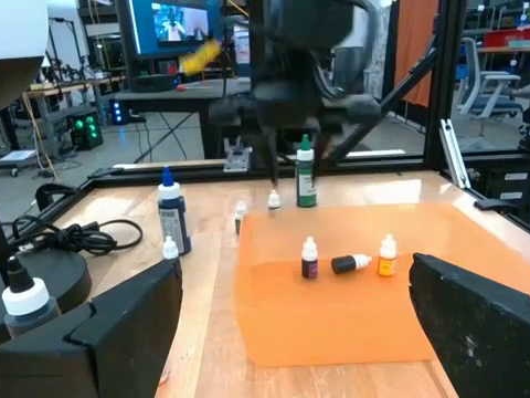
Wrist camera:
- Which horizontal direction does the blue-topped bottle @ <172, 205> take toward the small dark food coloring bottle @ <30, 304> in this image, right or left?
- Left
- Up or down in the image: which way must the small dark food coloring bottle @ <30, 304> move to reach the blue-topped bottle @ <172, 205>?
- Up
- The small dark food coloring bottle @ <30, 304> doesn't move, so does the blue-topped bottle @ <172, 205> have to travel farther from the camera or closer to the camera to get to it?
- Closer
